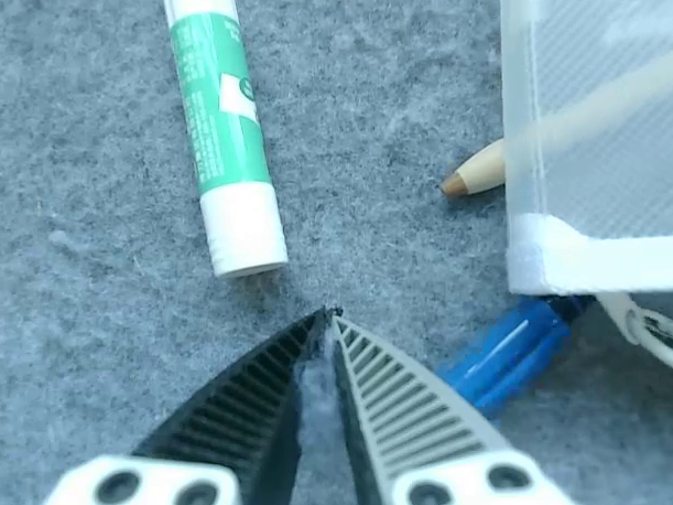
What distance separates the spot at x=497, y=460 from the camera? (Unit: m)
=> Approximately 0.077 m.
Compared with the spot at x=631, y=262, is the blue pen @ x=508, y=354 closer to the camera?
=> no
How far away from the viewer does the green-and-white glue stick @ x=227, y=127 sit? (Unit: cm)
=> Depth: 13.0 cm.
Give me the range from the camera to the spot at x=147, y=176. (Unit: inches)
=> 5.9 in, roughly.
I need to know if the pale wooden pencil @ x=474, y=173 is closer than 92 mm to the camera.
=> no
